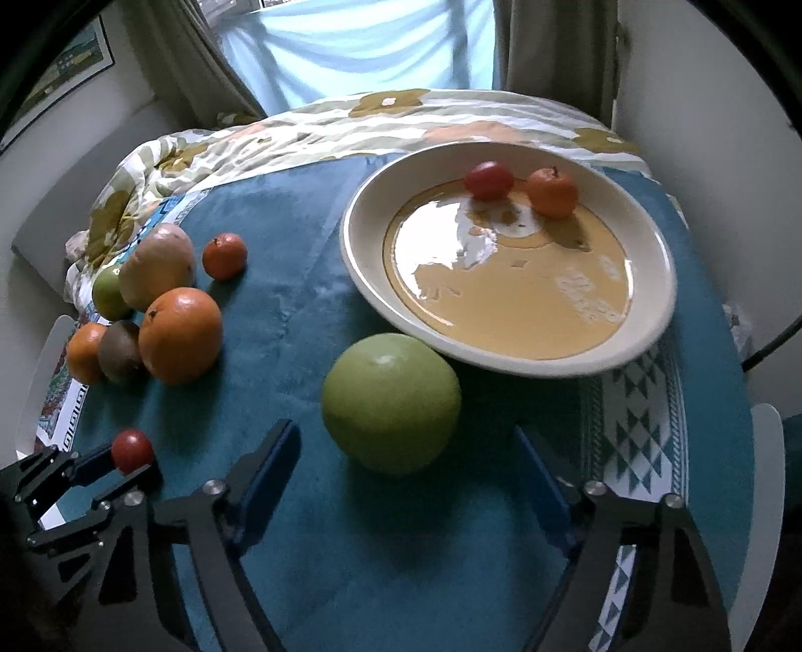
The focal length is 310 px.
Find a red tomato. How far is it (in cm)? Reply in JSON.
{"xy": [487, 179], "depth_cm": 18.6}
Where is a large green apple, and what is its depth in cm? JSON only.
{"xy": [391, 404], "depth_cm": 9.5}
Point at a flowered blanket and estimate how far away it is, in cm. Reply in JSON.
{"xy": [381, 121], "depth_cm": 75.4}
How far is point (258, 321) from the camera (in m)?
0.178
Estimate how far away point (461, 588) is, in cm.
9.5
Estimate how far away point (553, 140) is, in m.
0.612
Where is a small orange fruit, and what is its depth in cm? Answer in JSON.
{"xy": [552, 192], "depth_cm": 16.8}
